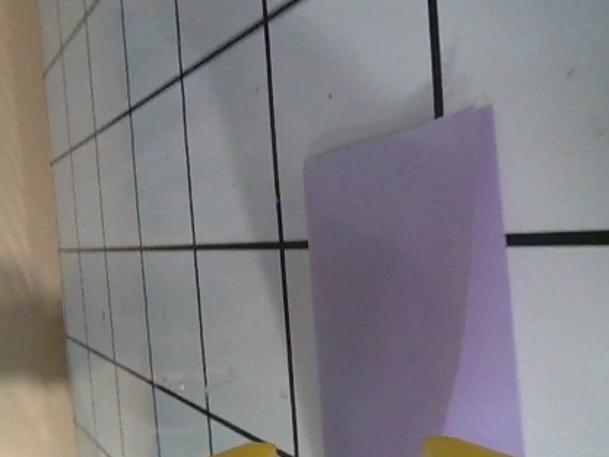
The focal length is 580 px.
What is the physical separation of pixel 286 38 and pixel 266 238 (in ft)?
0.29

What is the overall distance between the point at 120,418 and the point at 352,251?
0.38 meters

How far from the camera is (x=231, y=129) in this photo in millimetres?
294

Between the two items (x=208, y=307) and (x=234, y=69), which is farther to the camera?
(x=208, y=307)

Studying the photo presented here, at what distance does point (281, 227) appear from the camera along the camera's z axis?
0.26m

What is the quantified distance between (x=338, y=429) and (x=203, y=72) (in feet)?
0.65

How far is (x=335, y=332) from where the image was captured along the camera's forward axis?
23.0 centimetres

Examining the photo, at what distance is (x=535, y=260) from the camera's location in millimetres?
151

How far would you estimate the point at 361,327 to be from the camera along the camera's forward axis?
8.48 inches

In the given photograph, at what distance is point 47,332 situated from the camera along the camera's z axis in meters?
0.75

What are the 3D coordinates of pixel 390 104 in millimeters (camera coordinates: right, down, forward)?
(29, -42, 196)

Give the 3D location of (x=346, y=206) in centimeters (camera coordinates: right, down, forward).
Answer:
(1.6, -0.8, 21.9)

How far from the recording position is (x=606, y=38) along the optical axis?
5.20 inches

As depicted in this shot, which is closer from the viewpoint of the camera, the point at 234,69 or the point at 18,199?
the point at 234,69

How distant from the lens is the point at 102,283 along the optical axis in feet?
1.73

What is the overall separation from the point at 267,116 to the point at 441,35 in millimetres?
107

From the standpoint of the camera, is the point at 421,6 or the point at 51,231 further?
the point at 51,231

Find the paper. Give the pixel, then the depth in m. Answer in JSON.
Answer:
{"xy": [400, 281], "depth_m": 0.196}
